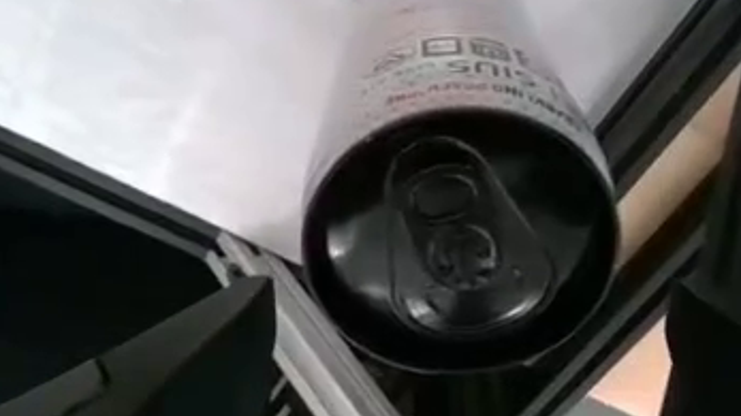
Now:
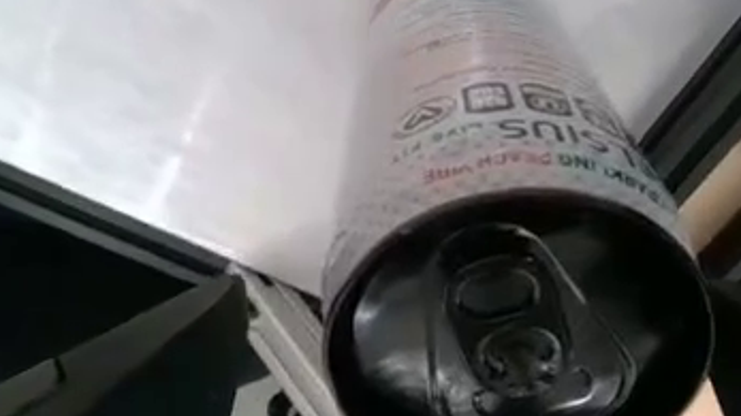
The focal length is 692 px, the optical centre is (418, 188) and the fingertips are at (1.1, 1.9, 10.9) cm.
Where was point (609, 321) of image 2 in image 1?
[535, 228]
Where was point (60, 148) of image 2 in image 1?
[65, 118]
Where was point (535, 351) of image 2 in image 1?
[475, 248]
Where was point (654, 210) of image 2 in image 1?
[571, 131]
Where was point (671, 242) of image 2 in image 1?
[584, 158]
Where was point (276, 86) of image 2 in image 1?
[270, 65]
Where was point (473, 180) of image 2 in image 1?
[423, 101]
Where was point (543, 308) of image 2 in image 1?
[480, 209]
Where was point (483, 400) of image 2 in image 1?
[434, 293]
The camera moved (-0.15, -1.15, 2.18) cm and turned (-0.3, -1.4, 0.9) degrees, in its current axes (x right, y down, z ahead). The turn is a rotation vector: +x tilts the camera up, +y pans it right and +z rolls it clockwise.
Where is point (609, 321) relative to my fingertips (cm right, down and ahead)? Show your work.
Same point in image 1: (535, 228)
Lens distortion: small
Corrected for the turn = (535, 228) rotated by (0.3, 1.4, -0.9) degrees = (553, 223)
Disparity in y = 223 - 321 = -98 px
Pixels from centre = 223 - 188 = 35 px
Depth = (focal length * move down - pixels from centre * move ahead) / disparity = (692 * (-1.15) - 35 * 2.18) / (-98) = (-795.8 - 76.3) / (-98) = -872.1 / (-98) = 8.9 cm
Right of the camera = (x - centre x) * depth / focal length = (609 - 418) * 8.9 / 692 = 2.5 cm
Down from the camera = (y - centre y) * depth / focal length = (321 - 188) * 8.9 / 692 = 1.7 cm
From the fingertips = (right, down, depth) - fingertips = (2.5, 1.7, 8.9) - (1.1, 1.9, 10.9) = (1.4, -0.2, -2.0) cm
Is that point where the fingertips would close? yes
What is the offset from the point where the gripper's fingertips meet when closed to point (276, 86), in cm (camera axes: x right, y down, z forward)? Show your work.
Same point in image 1: (270, 65)
Lens distortion: small
Corrected for the turn = (270, 65) rotated by (0.3, 1.4, -0.9) degrees = (286, 64)
Disparity in y = 64 - 86 = -22 px
Pixels from centre = 64 - 188 = -124 px
Depth = (focal length * move down - pixels from centre * move ahead) / disparity = (692 * (-1.15) - (-124) * 2.18) / (-22) = (-795.8 - (-270.32)) / (-22) = -525.48 / (-22) = 23.9 cm
Right of the camera = (x - centre x) * depth / focal length = (276 - 418) * 23.9 / 692 = -4.9 cm
Down from the camera = (y - centre y) * depth / focal length = (86 - 188) * 23.9 / 692 = -3.5 cm
From the fingertips = (right, down, depth) - fingertips = (-4.9, -3.5, 23.9) - (1.1, 1.9, 10.9) = (-6.0, -5.4, 13.0) cm
Is that point where the fingertips would close? no
